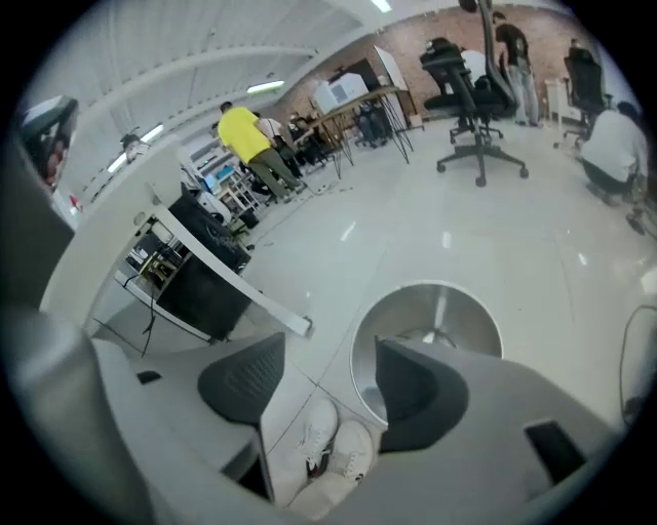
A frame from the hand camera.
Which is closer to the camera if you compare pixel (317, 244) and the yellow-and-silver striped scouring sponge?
Not in the image
Along the viewing direction, how far away is pixel (290, 252)? (in m) Round it. Leave out the unit.
1.2
Is there a yellow shirt in view?
Yep
